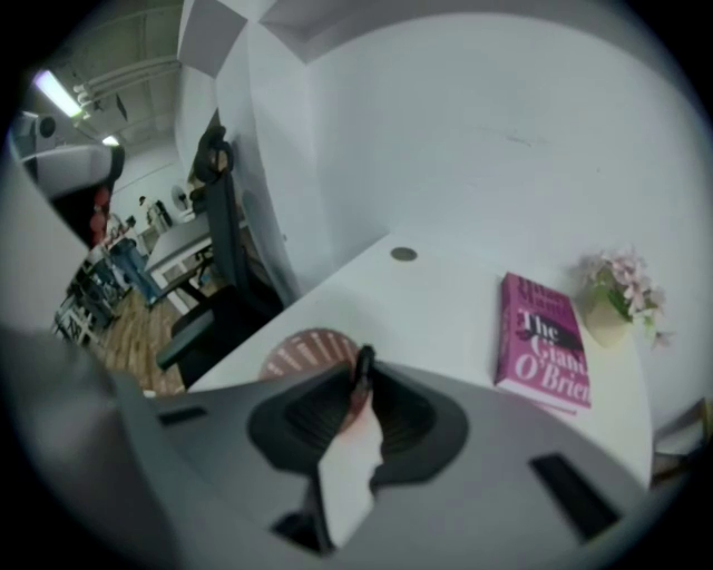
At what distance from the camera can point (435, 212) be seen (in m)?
0.384

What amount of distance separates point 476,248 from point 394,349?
0.327m

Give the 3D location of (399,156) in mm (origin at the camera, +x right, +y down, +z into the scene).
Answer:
(96, -308, 355)

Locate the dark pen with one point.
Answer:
[362,366]

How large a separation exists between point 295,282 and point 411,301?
0.533 meters

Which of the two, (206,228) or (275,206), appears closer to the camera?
(275,206)

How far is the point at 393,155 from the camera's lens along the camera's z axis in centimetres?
36.1

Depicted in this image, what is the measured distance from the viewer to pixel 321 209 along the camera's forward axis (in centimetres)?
62.2

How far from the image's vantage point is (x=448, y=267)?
0.355 metres

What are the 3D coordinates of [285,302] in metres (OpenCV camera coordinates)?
(-0.471, 0.137, 1.003)

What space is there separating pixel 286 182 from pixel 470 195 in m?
0.521

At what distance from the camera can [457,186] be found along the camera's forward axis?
12.47 inches

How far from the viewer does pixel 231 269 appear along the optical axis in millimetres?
509

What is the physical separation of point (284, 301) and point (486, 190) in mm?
1091

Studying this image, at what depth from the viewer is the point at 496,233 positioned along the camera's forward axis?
31.5 cm

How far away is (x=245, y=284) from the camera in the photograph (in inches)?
21.02

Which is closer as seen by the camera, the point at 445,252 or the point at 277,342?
the point at 277,342

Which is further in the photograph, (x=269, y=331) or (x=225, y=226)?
(x=225, y=226)
